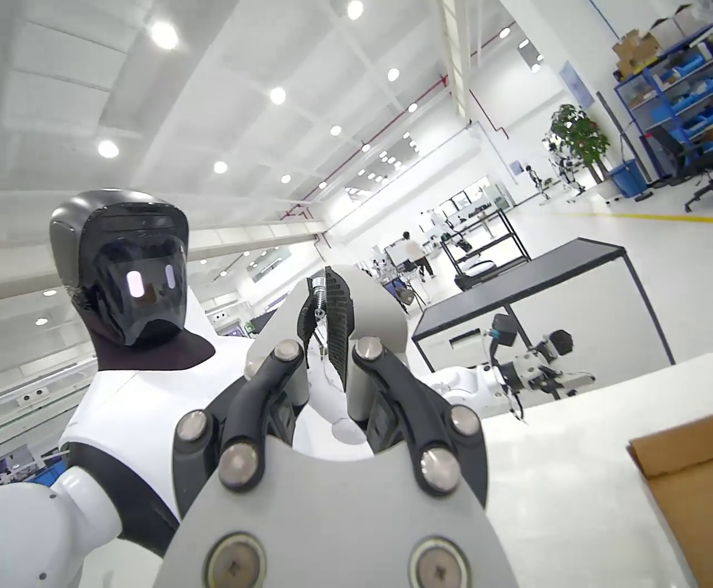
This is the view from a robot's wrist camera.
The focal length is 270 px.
Prompt: I need to know: is point (241, 86) nearer the camera than point (340, 102) is?
Response: Yes.

Prompt: Please report the distance between the lens and point (601, 227). Answer in feet. Number only.
Response: 10.1

Prompt: I want to know how far point (375, 132) is from the camera. Answer in feet. Number only.
Response: 20.2

Prompt: How far away from the viewer does point (240, 221) sit, in feet? Number only.
Response: 20.9

Prompt: Is it more than 14 ft from the camera to point (130, 50)?
Response: No.

Prompt: How far is point (441, 317) from me, looking through this camera, in feet? Number only.
Response: 3.5

Prompt: Q: distance between point (441, 317) and point (241, 86), in feet? Number only.
Response: 13.8

Prompt: How far is it from point (375, 132) over to point (340, 102), in feet? Number only.
Response: 5.3

